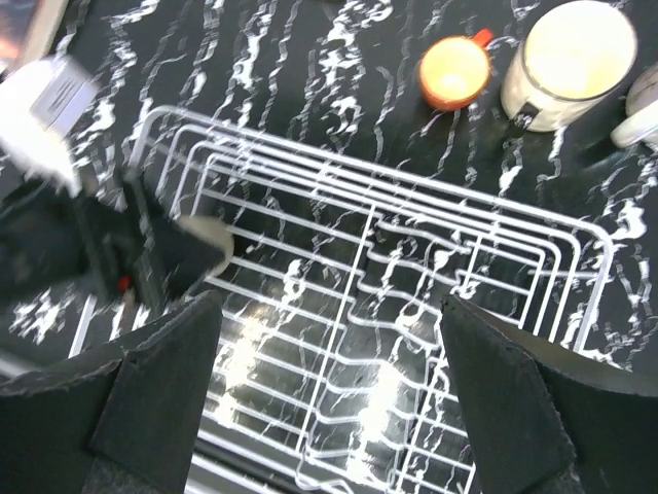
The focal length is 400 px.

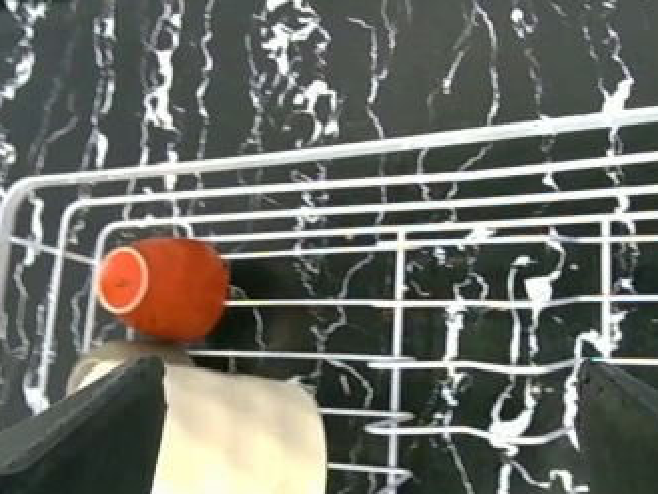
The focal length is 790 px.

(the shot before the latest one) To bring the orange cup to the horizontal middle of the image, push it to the left.
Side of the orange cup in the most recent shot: left.
